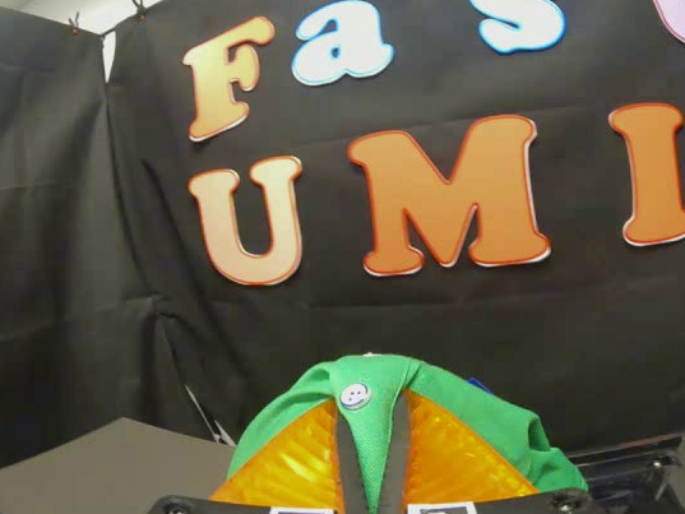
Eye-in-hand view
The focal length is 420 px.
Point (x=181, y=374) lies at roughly 127.1 cm from the camera.
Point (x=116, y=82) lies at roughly 115.2 cm from the camera.
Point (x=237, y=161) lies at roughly 105.4 cm from the camera.
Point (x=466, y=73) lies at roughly 80.0 cm from the camera.
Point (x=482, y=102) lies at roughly 79.3 cm from the camera.
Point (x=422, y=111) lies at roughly 85.0 cm from the camera.
